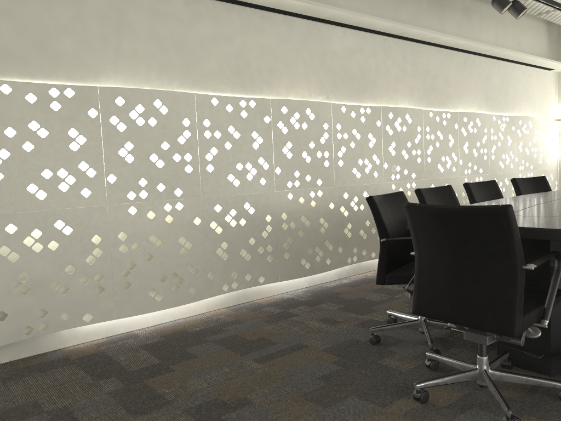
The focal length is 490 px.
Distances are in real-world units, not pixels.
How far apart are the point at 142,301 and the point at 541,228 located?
211cm

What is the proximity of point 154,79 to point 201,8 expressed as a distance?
0.59 metres

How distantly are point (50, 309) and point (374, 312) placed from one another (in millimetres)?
1853

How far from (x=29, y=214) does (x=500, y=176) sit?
4.77 meters

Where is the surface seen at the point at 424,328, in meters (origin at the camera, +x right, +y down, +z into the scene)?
(0.72, 0.59, 2.43)

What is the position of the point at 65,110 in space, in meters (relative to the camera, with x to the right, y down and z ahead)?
(-1.13, -0.53, 2.56)

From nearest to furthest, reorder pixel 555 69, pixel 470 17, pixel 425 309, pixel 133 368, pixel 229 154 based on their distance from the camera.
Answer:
pixel 425 309 < pixel 133 368 < pixel 229 154 < pixel 470 17 < pixel 555 69

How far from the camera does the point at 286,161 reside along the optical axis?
11.5ft

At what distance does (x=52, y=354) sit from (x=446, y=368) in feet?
6.44

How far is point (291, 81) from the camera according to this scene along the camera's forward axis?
3.59 metres

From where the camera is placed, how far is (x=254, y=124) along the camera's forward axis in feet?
10.9

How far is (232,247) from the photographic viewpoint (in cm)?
323

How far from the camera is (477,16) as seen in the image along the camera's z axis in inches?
203

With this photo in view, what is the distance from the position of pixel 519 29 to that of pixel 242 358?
5.34m

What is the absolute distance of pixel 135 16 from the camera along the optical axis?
112 inches

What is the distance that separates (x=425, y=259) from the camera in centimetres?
187

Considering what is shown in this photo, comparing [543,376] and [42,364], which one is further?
[42,364]

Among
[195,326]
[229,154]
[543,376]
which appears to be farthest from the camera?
[229,154]

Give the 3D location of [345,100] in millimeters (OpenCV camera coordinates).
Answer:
(532, -898, 3950)

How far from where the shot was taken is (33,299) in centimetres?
249

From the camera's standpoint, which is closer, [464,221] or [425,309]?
[464,221]

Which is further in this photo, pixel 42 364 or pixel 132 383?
pixel 42 364

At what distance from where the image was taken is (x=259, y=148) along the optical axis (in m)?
3.35
